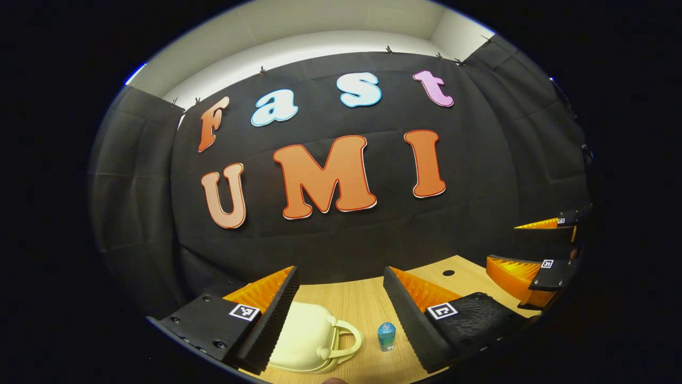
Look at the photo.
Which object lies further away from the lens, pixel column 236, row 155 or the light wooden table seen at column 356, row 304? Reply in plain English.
Pixel column 236, row 155 is farther.
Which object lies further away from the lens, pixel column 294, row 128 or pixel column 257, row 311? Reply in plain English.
Pixel column 294, row 128 is farther.
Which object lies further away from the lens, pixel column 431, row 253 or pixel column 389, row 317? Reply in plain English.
Pixel column 431, row 253 is farther.
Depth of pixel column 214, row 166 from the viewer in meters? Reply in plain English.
Its depth is about 0.659 m.
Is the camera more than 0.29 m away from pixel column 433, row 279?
Yes
